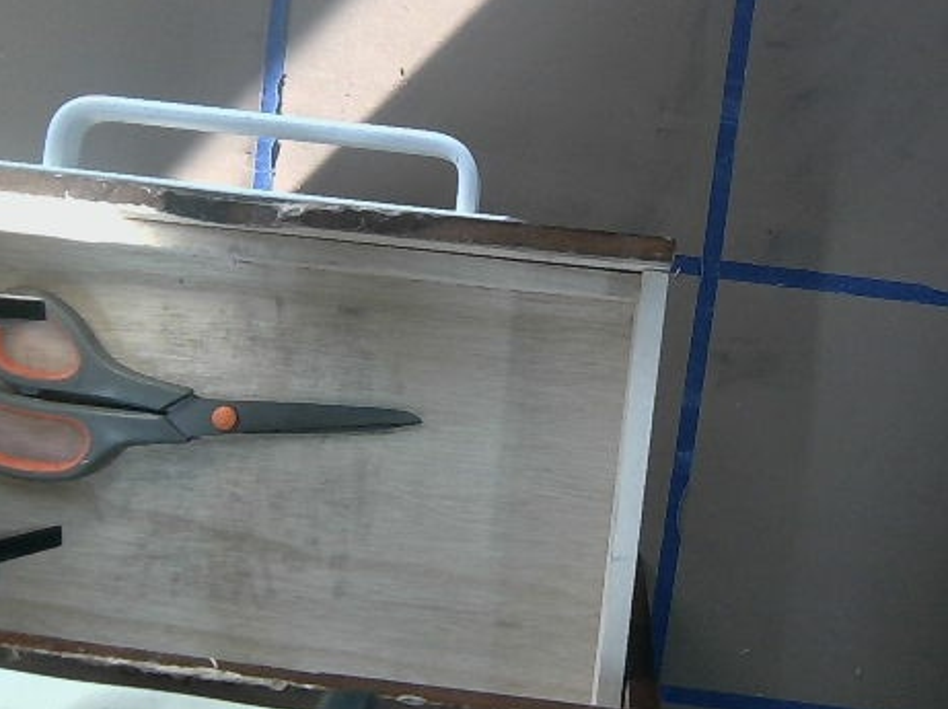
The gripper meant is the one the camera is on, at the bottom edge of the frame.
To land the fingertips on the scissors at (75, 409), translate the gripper 22 centimeters to the left, 1 centimeter up and 23 centimeters forward.
